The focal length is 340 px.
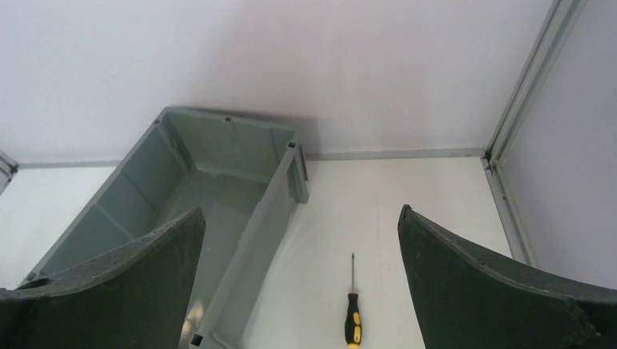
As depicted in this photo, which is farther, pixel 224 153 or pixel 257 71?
pixel 224 153

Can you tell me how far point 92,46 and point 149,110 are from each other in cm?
15.0

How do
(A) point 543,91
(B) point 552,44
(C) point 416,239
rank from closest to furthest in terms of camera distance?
(C) point 416,239, (B) point 552,44, (A) point 543,91

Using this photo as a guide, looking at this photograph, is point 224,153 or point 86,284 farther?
point 224,153

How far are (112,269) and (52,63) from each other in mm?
723

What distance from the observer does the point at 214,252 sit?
0.642 meters

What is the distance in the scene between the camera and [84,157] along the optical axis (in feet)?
2.698

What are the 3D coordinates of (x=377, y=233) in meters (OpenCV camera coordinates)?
(0.128, 0.109, 0.636)

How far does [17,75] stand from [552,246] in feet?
3.301

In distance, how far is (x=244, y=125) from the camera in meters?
0.622

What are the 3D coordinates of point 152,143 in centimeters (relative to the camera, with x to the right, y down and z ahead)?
(-29.2, -5.8, 63.7)

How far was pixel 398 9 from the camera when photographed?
524mm

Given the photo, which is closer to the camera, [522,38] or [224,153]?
[522,38]

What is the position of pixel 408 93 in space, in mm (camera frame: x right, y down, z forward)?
(187, -151, 642)

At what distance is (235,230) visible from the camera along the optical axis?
2.190ft

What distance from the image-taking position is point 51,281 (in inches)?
2.90

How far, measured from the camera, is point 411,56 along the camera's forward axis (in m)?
0.584

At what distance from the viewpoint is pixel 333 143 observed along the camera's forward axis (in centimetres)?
75.1

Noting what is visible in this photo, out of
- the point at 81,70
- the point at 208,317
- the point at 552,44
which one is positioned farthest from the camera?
the point at 81,70

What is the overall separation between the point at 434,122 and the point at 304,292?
416 millimetres

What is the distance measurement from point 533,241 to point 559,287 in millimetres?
646

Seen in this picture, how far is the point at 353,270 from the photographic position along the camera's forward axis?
0.595 m

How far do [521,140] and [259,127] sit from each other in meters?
0.482
